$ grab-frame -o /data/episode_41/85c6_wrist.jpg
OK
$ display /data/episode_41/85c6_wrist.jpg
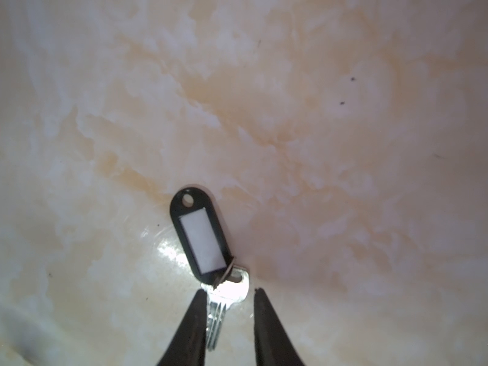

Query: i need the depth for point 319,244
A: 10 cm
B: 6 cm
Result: A
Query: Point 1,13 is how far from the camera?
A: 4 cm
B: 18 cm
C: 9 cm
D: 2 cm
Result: C
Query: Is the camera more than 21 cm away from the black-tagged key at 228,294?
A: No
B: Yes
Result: A
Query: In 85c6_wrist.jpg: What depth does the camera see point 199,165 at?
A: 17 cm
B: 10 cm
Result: B
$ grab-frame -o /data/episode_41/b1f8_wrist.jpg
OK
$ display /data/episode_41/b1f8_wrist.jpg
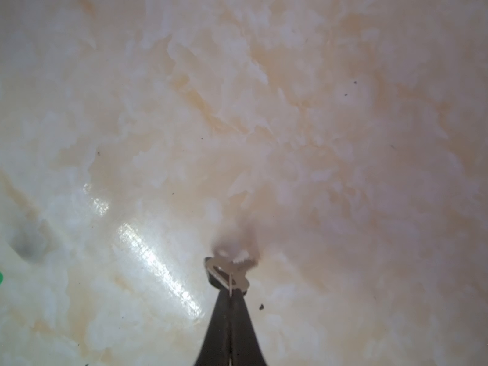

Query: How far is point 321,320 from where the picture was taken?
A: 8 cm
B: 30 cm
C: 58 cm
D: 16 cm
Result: D
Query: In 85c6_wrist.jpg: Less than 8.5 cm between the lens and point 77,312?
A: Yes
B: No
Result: B
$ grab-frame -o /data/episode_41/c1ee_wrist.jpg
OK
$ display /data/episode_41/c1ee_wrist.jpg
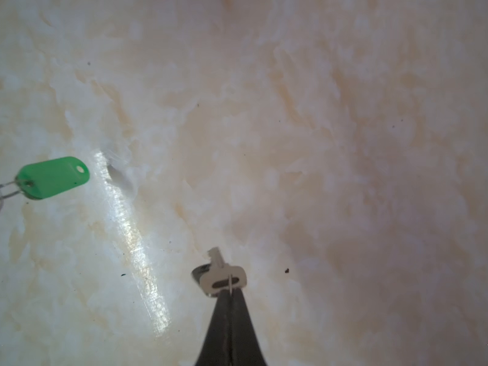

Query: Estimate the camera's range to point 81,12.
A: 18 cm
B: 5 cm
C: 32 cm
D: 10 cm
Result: A
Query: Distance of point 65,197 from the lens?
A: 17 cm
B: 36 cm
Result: A
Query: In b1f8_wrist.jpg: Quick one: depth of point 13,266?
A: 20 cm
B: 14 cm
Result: B
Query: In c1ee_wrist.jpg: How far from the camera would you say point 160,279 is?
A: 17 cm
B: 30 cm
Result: A
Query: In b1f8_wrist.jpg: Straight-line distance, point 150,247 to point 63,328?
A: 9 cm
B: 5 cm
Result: A
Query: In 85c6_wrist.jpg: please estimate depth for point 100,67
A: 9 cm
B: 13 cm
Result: A
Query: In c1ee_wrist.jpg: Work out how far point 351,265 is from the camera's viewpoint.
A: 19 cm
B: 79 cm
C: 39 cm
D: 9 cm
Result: A
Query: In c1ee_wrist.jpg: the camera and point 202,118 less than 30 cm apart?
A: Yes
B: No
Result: A
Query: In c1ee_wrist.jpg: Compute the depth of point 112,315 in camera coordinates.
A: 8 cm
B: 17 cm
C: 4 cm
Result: B
